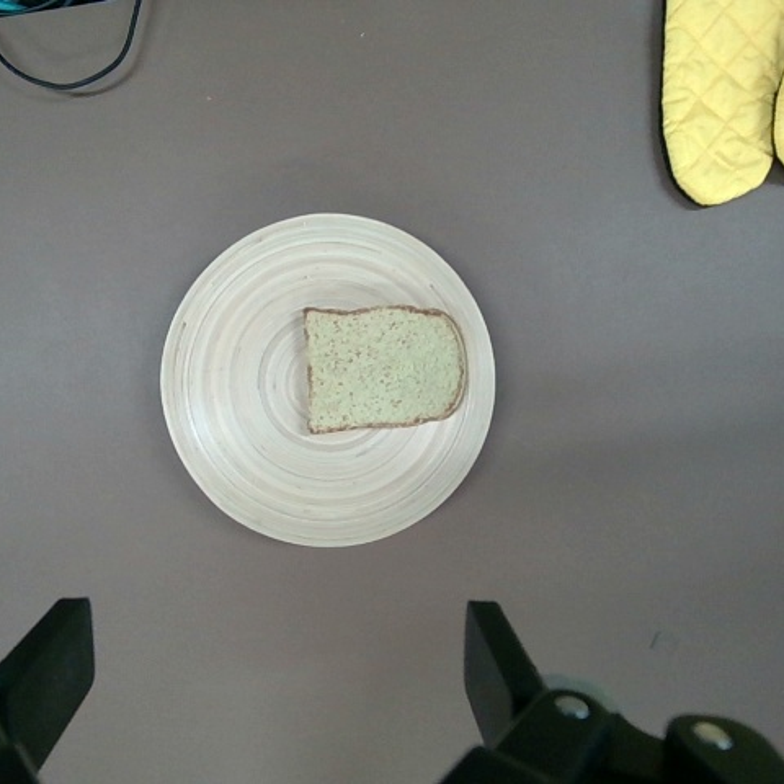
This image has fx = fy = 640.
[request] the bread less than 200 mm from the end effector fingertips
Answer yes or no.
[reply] No
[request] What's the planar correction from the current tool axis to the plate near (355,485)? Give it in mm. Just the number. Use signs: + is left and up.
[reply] (-44, -57)
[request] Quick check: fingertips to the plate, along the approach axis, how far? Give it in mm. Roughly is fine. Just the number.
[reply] 428
